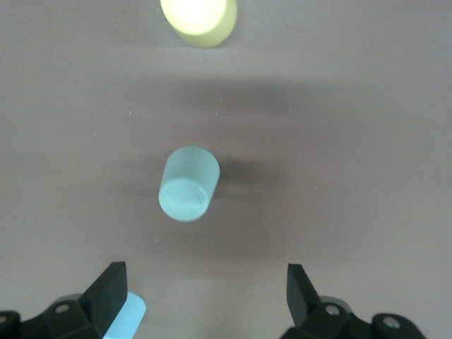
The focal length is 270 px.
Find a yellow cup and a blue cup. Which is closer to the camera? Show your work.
Yellow cup: at (203, 22), depth ≈ 23.3 cm
Blue cup: at (191, 178), depth ≈ 30.2 cm
Comparison: 23.3 < 30.2
Answer: yellow cup
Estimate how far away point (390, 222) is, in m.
0.405
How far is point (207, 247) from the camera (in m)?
0.432
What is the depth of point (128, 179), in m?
0.388
